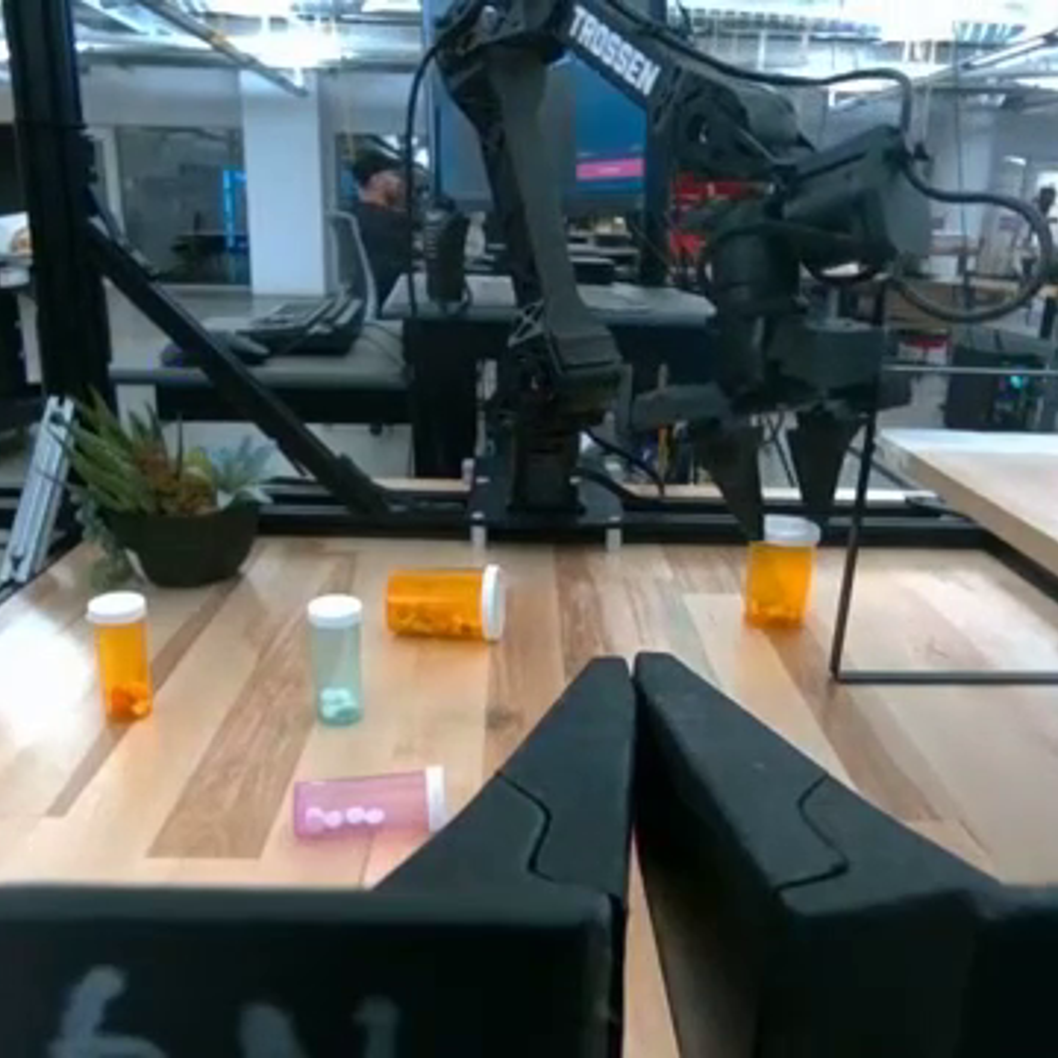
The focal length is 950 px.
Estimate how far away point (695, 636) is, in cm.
63.1
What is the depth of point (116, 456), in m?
0.65
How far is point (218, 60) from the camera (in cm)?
367.6
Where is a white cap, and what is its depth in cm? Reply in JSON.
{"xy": [121, 606], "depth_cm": 50.1}
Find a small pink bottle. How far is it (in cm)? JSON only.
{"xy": [383, 803], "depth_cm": 42.9}
